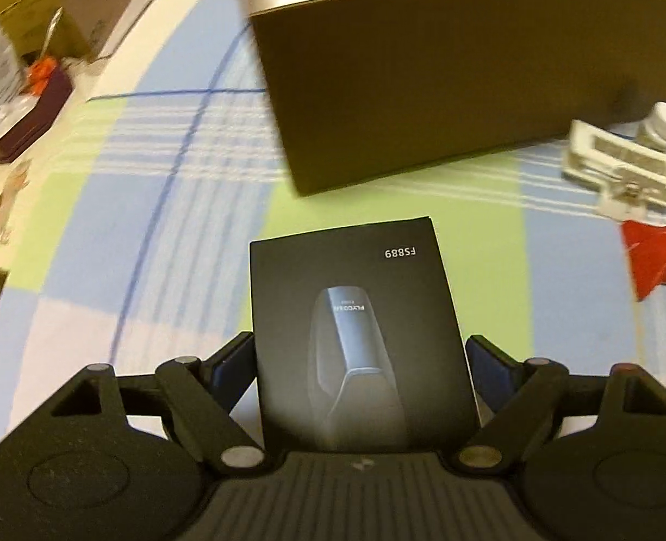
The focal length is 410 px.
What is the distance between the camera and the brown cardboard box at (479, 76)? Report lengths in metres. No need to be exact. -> ~0.16 metres
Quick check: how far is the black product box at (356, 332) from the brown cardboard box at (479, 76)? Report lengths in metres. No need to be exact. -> ~0.12 metres
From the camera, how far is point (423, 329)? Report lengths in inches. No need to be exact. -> ~5 inches
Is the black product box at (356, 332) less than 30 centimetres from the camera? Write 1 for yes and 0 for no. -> 1
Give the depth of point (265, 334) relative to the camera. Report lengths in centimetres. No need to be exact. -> ~13 centimetres
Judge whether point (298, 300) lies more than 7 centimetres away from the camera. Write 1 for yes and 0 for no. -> 1
